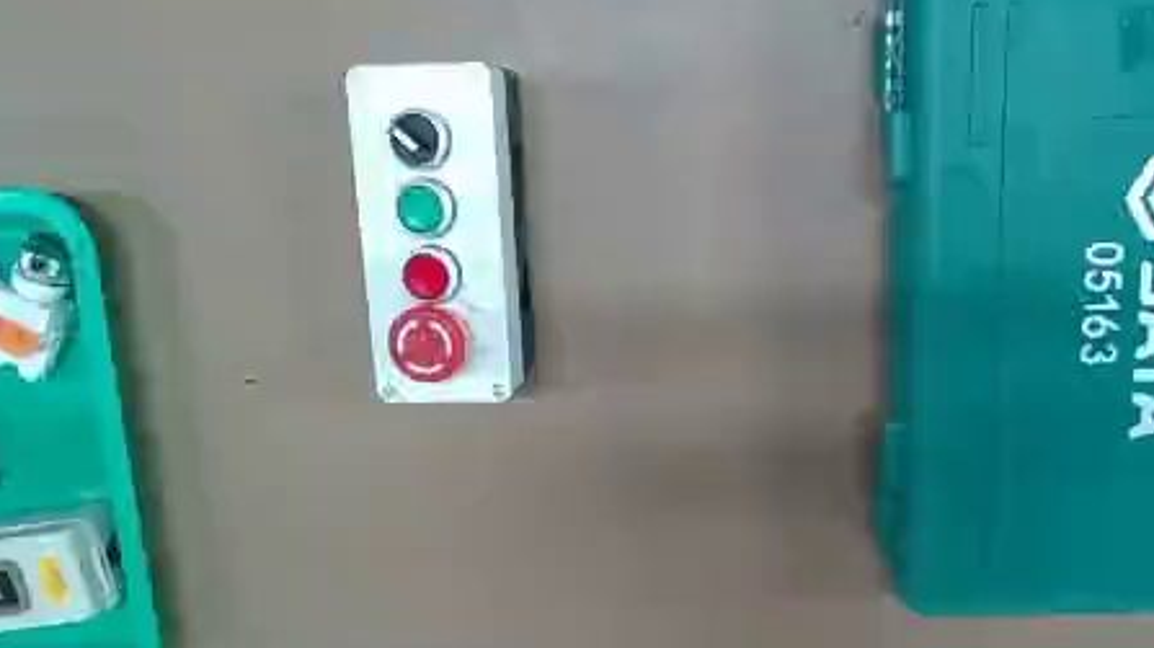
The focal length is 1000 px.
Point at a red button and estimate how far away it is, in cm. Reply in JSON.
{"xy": [427, 336], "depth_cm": 49.7}
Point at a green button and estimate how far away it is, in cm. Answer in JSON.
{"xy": [422, 207], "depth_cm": 48.8}
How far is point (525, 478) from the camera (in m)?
0.601
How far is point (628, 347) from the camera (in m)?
0.578
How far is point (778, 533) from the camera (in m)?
0.604
